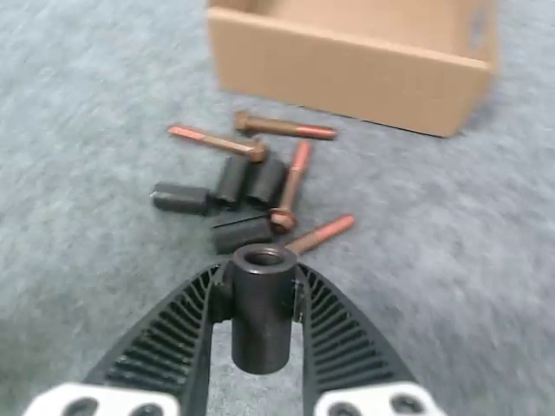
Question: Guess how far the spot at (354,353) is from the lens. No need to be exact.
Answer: 0.09 m

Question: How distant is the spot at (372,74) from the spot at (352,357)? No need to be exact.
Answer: 0.22 m

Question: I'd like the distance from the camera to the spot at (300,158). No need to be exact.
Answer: 0.28 m

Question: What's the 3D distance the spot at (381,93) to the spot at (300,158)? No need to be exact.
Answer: 0.07 m

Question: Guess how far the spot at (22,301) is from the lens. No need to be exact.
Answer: 0.23 m

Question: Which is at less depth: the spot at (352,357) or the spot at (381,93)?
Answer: the spot at (352,357)

